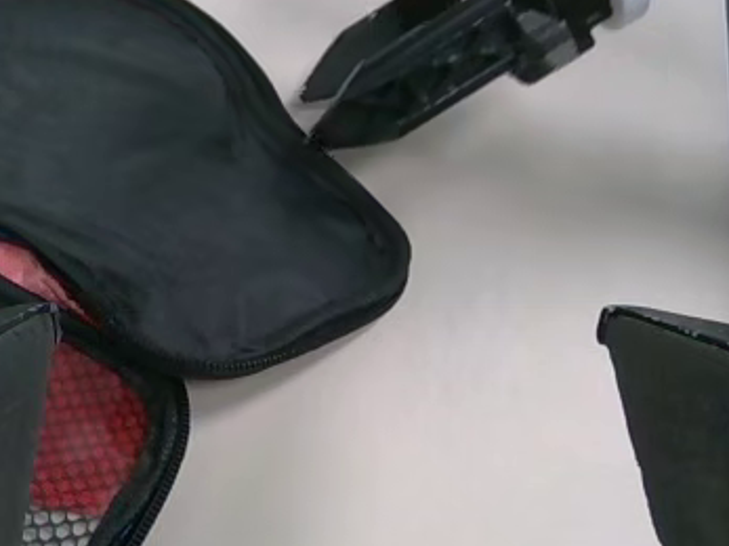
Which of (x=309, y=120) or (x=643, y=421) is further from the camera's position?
(x=309, y=120)

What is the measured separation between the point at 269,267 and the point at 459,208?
82 millimetres

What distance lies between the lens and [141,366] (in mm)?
232

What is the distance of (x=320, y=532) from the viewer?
213 millimetres

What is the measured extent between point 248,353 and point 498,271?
0.322 feet

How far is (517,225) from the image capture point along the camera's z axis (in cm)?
31.3

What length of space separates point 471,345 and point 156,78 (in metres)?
0.170

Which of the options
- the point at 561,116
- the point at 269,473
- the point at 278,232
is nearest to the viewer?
the point at 269,473

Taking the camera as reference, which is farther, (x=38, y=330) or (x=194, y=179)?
(x=194, y=179)

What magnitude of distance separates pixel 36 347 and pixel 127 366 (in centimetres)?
14.2

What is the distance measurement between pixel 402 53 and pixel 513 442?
0.440ft

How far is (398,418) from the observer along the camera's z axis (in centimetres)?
24.2

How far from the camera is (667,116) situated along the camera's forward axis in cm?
38.1

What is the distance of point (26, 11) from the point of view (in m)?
0.351

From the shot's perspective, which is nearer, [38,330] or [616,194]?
[38,330]

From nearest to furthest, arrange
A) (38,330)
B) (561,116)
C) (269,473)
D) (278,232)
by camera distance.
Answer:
(38,330) < (269,473) < (278,232) < (561,116)

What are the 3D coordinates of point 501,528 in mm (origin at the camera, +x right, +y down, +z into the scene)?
(35, 67, 222)

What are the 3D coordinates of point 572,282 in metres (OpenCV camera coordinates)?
(0.071, 0.003, 0.296)

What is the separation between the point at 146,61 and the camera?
1.115 feet

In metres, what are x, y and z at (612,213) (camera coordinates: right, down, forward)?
(0.093, -0.023, 0.326)

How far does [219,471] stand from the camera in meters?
0.220

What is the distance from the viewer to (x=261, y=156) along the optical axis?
0.313 metres

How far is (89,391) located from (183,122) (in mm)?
131
